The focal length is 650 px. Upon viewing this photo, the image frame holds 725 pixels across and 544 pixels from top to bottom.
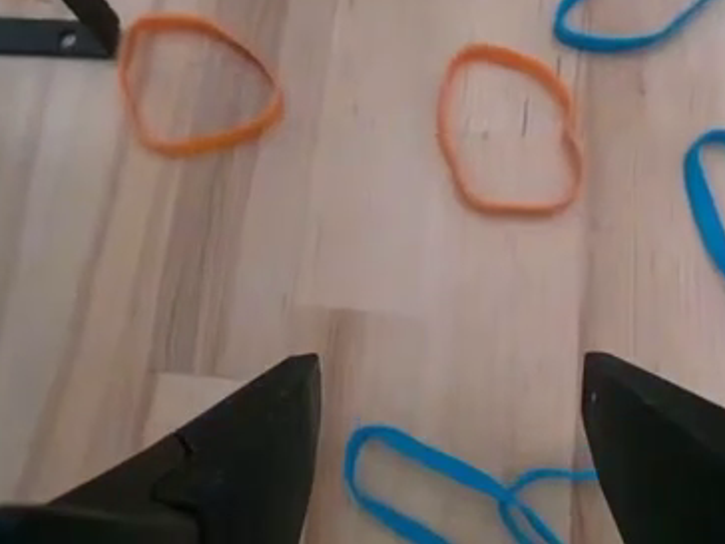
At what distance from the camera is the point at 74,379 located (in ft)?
0.713

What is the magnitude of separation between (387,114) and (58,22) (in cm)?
13.4

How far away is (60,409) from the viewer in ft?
0.706

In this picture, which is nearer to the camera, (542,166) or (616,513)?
(616,513)

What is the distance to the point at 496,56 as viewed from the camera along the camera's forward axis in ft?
0.745

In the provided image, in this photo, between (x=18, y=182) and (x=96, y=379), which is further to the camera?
(x=18, y=182)

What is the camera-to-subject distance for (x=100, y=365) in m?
0.217

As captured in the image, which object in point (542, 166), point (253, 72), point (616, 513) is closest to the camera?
point (616, 513)

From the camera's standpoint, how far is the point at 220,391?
21.0 cm

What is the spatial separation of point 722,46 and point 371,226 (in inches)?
5.44

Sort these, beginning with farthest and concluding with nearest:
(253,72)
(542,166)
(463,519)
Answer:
(253,72), (542,166), (463,519)

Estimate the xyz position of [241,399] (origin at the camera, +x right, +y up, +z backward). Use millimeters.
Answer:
(-16, -17, -87)

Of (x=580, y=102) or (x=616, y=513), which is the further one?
(x=580, y=102)

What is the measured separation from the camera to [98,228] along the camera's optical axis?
23.0 centimetres

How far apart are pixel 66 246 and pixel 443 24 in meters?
0.155

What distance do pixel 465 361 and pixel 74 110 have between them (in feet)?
0.556

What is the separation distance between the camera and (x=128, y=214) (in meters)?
0.230

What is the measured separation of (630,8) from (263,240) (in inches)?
6.08

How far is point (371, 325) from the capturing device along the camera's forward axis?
0.209 meters

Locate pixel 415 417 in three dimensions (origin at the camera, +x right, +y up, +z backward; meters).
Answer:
(0.017, -0.045, -0.200)

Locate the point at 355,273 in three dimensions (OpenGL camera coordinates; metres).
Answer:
(-0.002, -0.001, -0.214)

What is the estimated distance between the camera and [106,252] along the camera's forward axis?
0.746 ft

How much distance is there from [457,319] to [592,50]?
0.108 metres
